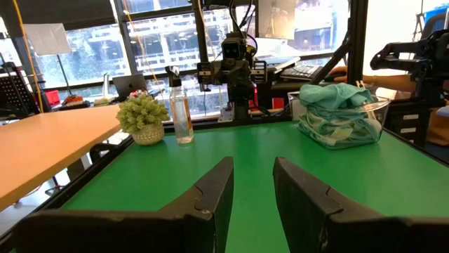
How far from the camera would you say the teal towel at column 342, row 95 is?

Looks like 484 millimeters.

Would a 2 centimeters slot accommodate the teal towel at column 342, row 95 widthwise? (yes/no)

No.

